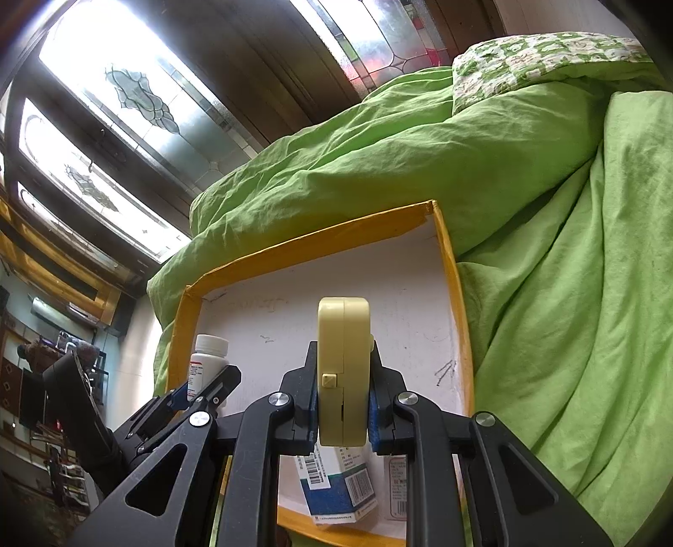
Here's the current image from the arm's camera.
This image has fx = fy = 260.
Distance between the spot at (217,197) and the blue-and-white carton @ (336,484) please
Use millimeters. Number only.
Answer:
480
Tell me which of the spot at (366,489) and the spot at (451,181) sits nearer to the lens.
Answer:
spot at (366,489)
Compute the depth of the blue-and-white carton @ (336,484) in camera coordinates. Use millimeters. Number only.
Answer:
123
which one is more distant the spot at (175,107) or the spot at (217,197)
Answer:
spot at (175,107)
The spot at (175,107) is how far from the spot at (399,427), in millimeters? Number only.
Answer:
1148
